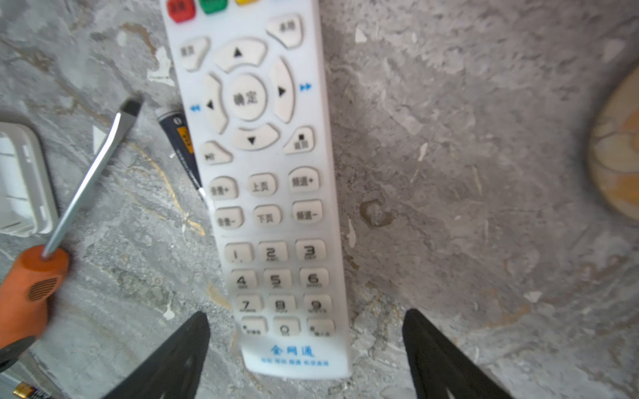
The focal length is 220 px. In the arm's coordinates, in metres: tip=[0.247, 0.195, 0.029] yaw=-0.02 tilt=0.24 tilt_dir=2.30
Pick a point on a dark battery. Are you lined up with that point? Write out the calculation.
Dark battery: at (180, 138)
Where the gripper would land: (302, 323)
Offset right in the image ≈ -0.051 m
Offset up in the image ≈ 0.071 m
Image right, in the arm's axes = (cos(yaw), sin(yaw)) = (cos(-0.02), sin(-0.02)) = (1.000, -0.020)
Image up, in the arm's axes = (-sin(yaw), cos(yaw)) = (0.020, 1.000)
Move = offset right · image right + offset up · image up = -0.051 · (1.000, -0.020) + 0.071 · (0.020, 1.000) = (-0.050, 0.072) m
New position = tip + move = (0.247, 0.195) + (-0.050, 0.072) = (0.197, 0.267) m
Distance to move = √((-0.050)² + 0.072²) = 0.088 m
Lined up (within 0.02 m)? 0.088 ≥ 0.02, so no
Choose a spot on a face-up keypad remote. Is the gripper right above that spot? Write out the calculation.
Face-up keypad remote: at (273, 193)
Where the gripper would land: (302, 323)
Offset right in the image ≈ -0.010 m
Offset up in the image ≈ 0.055 m
Image right, in the arm's axes = (cos(yaw), sin(yaw)) = (cos(-0.02), sin(-0.02)) = (1.000, -0.020)
Image up, in the arm's axes = (-sin(yaw), cos(yaw)) = (0.020, 1.000)
Move = offset right · image right + offset up · image up = -0.010 · (1.000, -0.020) + 0.055 · (0.020, 1.000) = (-0.009, 0.055) m
New position = tip + move = (0.247, 0.195) + (-0.009, 0.055) = (0.238, 0.250) m
Distance to move = √((-0.009)² + 0.055²) = 0.056 m
Lined up (within 0.02 m)? 0.056 ≥ 0.02, so no
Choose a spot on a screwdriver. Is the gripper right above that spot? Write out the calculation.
Screwdriver: at (87, 180)
Where the gripper would land: (302, 323)
Offset right in the image ≈ -0.112 m
Offset up in the image ≈ 0.052 m
Image right, in the arm's axes = (cos(yaw), sin(yaw)) = (cos(-0.02), sin(-0.02)) = (1.000, -0.020)
Image up, in the arm's axes = (-sin(yaw), cos(yaw)) = (0.020, 1.000)
Move = offset right · image right + offset up · image up = -0.112 · (1.000, -0.020) + 0.052 · (0.020, 1.000) = (-0.111, 0.054) m
New position = tip + move = (0.247, 0.195) + (-0.111, 0.054) = (0.136, 0.249) m
Distance to move = √((-0.111)² + 0.054²) = 0.123 m
Lined up (within 0.02 m)? 0.123 ≥ 0.02, so no
